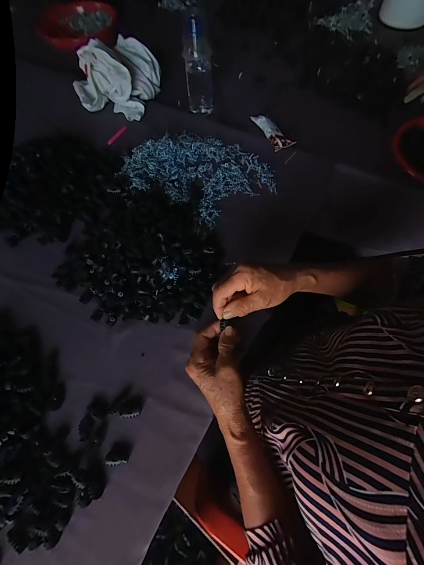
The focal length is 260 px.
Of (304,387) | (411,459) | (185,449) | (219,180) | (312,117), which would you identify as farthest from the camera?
(312,117)

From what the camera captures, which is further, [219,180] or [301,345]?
[219,180]

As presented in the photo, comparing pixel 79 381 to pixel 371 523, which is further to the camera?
pixel 79 381

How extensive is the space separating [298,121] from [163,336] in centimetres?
66.7

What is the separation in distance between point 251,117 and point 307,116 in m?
0.162

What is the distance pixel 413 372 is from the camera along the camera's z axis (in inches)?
7.33

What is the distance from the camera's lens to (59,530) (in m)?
0.305

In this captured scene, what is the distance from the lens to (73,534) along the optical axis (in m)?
0.305

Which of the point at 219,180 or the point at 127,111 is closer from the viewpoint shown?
the point at 219,180

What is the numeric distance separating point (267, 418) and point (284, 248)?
26.8 centimetres

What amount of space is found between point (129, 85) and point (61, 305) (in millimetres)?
512

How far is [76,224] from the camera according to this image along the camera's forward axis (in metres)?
0.487

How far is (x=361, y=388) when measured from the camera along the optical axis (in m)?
0.212

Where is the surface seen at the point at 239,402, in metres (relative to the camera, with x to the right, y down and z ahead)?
(0.032, 0.140, 0.299)

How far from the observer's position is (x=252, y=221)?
488 mm

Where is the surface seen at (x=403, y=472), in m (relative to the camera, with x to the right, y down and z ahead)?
(0.114, 0.113, 0.153)

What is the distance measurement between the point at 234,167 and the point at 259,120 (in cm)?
17.6

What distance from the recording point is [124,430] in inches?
13.61

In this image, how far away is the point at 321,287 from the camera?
13.55 inches

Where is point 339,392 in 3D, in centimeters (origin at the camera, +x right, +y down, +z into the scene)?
(11.3, 9.7, 22.7)

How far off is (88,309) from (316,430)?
14.36 inches

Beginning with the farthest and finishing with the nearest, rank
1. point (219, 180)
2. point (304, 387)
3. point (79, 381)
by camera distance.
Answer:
point (219, 180)
point (79, 381)
point (304, 387)

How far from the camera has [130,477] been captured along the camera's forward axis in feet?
1.074
